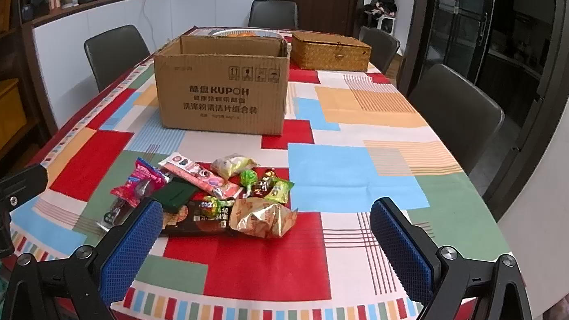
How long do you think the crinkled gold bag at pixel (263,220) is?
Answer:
7.2 cm.
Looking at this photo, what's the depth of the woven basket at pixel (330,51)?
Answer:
76.0 cm.
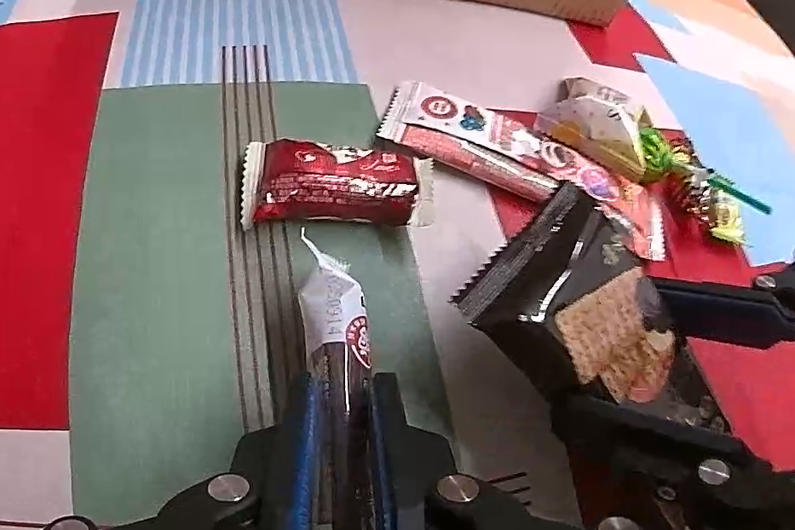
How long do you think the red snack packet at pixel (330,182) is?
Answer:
5.7 cm.
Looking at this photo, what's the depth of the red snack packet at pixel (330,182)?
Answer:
16.0 cm.
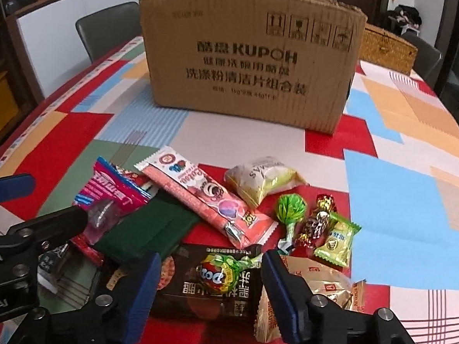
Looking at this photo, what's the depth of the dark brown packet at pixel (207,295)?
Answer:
13.9 cm.
